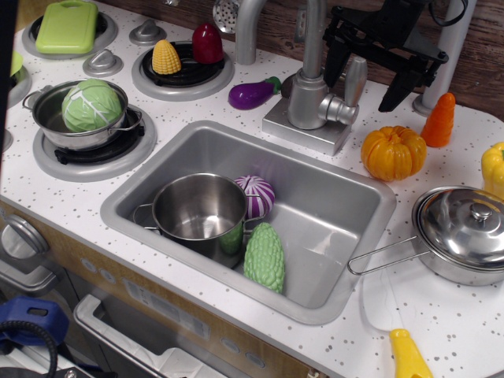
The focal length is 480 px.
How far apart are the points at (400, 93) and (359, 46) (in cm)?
5.3
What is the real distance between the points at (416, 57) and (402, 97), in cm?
3.5
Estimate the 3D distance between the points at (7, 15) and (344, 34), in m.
0.326
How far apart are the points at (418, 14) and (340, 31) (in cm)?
6.6
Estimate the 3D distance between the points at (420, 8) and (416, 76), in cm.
5.8
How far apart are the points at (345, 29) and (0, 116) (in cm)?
32.7
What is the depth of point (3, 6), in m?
0.122
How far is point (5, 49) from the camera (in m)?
0.128
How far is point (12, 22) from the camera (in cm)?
12.6
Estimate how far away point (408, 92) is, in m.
0.410
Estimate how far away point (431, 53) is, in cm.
38.8
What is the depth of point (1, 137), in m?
0.139
